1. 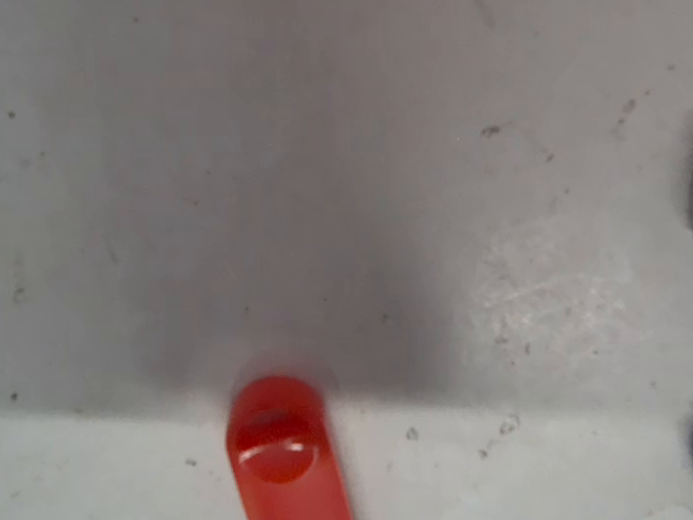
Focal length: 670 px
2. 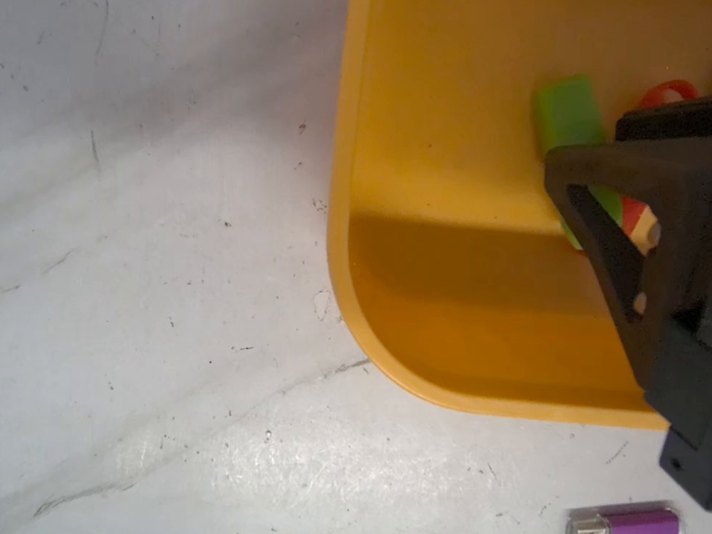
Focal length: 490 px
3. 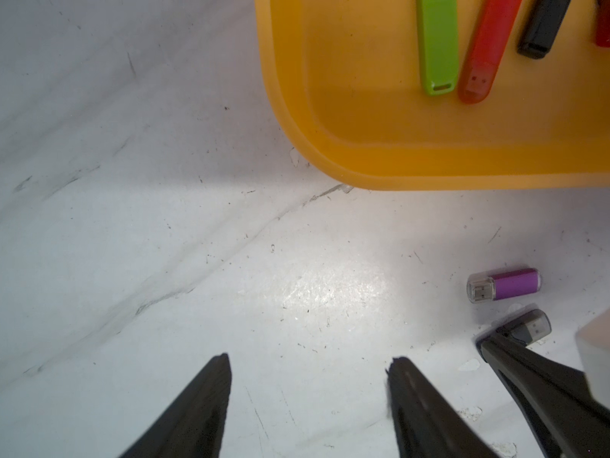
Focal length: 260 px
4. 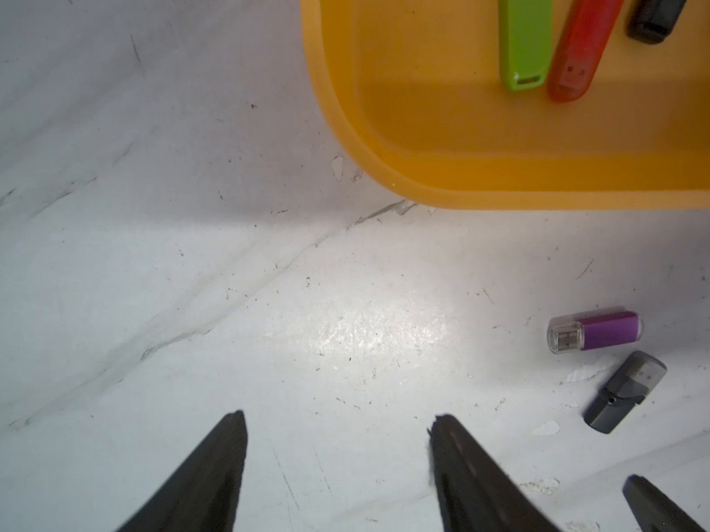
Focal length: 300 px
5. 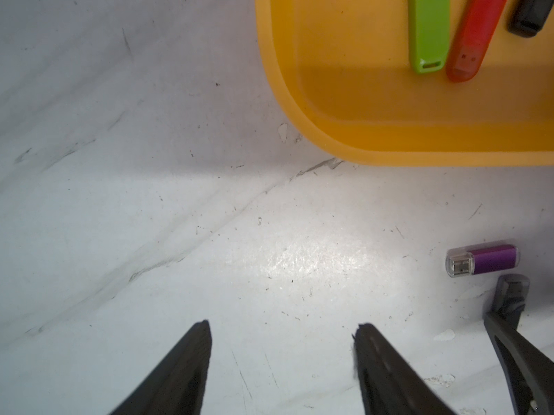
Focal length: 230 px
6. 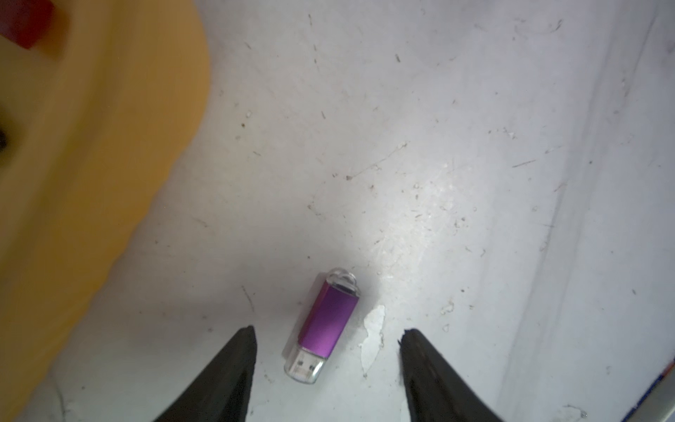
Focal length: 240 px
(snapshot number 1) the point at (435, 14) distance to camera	91 millimeters
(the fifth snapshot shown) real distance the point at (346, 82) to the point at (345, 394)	247 millimeters
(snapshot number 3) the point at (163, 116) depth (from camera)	164 millimeters
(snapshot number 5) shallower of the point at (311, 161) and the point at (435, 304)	the point at (311, 161)
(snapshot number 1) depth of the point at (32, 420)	117 millimeters
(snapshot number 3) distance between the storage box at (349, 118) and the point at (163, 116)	116 millimeters
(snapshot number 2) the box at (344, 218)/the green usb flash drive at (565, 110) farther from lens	the green usb flash drive
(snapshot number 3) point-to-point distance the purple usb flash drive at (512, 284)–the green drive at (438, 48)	157 millimeters
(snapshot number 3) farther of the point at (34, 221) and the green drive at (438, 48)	the point at (34, 221)
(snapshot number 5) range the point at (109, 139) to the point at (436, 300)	270 millimeters
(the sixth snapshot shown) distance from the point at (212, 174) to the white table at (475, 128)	117 millimeters
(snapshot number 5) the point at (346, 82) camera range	143 millimeters
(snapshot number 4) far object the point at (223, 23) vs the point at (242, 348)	the point at (242, 348)
